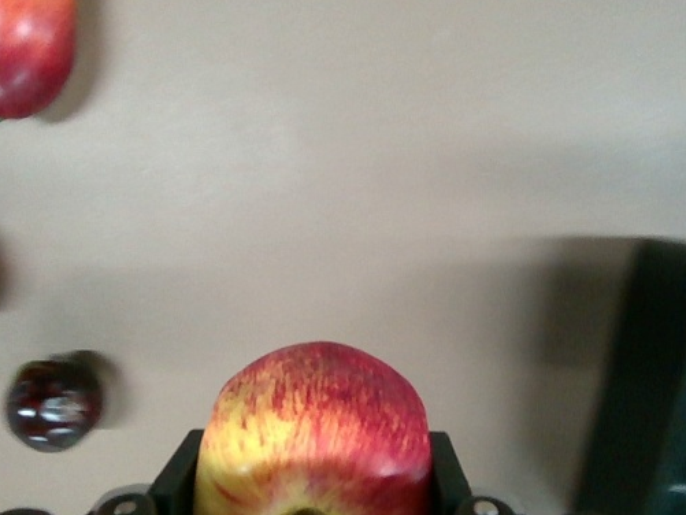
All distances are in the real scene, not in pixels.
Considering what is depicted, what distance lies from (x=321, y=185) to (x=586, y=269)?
185 millimetres

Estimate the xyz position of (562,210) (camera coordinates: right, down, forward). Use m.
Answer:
(0.143, -0.031, 0.344)

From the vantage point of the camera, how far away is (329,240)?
356 millimetres

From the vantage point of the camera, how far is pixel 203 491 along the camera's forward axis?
13.0cm

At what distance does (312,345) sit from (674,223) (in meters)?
0.295

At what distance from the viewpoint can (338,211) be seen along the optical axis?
0.352 meters

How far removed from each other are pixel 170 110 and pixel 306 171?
96 millimetres

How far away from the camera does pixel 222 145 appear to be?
1.141 feet

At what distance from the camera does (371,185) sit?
34.8cm

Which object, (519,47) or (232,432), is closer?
(232,432)

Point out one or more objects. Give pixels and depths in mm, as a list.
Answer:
- apple (311, 465): 123 mm

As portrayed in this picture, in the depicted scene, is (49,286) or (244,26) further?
(49,286)

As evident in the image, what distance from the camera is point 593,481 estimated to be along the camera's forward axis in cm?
35.7

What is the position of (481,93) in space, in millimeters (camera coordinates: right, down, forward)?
(87, -103, 333)

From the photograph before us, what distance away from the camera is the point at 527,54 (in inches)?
12.90

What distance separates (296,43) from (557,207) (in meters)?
0.197

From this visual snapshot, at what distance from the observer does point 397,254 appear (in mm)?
355

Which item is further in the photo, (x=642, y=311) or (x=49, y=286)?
(x=49, y=286)
